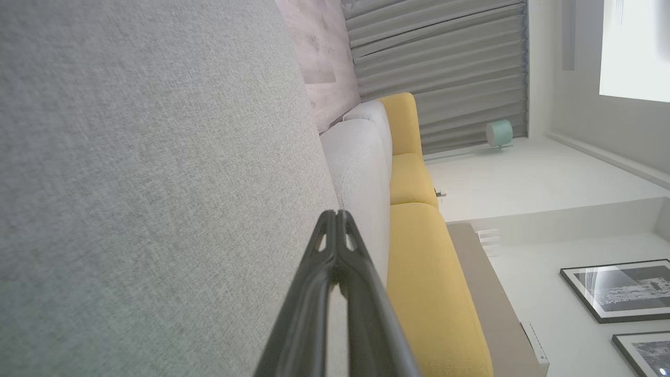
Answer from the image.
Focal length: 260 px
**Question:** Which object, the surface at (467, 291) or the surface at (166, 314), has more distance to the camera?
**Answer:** The surface at (467, 291)

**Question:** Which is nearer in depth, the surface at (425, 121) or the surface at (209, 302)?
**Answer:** The surface at (209, 302)

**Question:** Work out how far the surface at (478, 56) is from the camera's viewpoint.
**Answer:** 3.03 m

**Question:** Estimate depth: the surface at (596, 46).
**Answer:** 2.22 m

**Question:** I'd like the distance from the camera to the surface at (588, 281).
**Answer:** 1.45 m

